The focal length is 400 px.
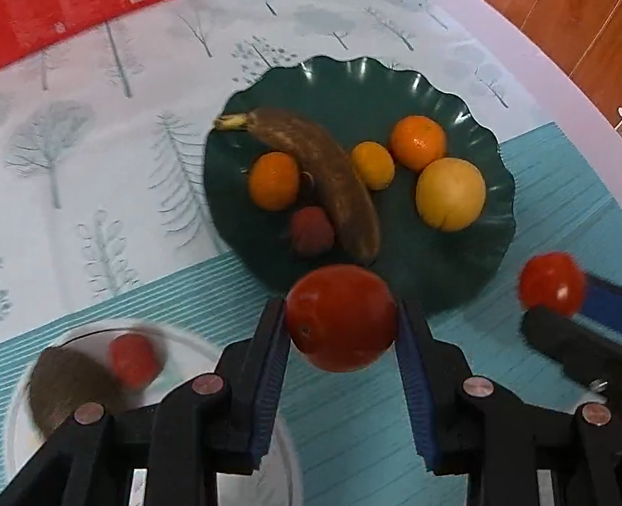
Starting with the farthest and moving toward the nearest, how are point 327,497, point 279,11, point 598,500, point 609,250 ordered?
point 279,11, point 609,250, point 327,497, point 598,500

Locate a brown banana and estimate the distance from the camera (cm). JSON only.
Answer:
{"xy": [320, 176], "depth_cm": 26.2}

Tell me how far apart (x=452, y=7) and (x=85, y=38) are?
476 mm

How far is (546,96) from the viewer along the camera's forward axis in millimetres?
392

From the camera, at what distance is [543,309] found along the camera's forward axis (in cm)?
12.2

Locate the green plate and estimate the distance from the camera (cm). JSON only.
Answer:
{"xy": [476, 251], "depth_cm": 27.4}

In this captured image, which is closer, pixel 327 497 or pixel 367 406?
pixel 327 497

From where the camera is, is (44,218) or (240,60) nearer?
(44,218)

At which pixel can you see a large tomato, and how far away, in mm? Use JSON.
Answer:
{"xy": [340, 317], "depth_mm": 106}

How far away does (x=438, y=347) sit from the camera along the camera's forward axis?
93 mm

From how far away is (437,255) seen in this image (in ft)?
0.92

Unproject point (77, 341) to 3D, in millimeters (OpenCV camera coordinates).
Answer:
(-156, 63, 231)

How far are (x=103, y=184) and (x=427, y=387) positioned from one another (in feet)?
0.94

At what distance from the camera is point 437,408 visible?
7.5 centimetres

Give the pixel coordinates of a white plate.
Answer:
(26, 420)

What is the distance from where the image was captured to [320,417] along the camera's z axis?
0.23 metres

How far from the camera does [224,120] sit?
11.08 inches

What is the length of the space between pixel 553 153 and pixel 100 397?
43.8cm

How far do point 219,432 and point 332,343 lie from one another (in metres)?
0.04

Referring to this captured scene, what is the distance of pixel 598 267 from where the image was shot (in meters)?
0.30

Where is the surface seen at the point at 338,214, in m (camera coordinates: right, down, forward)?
(0.018, -0.024, 0.253)
